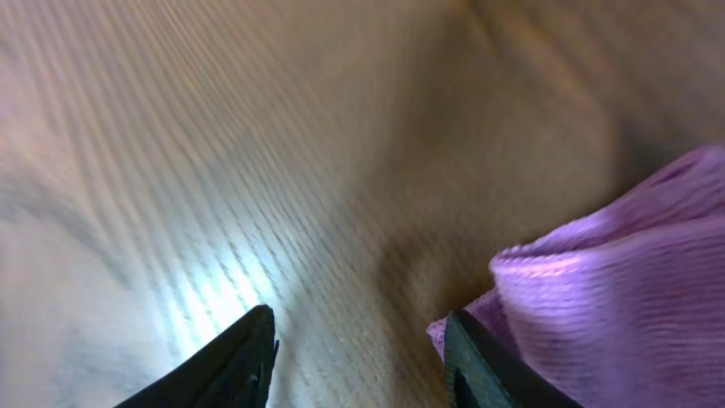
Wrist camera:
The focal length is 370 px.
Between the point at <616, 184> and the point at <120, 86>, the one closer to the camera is the point at <616, 184>.
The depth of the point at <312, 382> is 13.5cm.
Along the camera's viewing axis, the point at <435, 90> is 15.4cm out.
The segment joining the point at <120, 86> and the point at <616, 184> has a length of 22.3cm.
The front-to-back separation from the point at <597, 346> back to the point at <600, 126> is 2.4cm.
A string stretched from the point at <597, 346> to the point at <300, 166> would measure 12.5cm.
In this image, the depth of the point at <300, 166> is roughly 15.5cm.
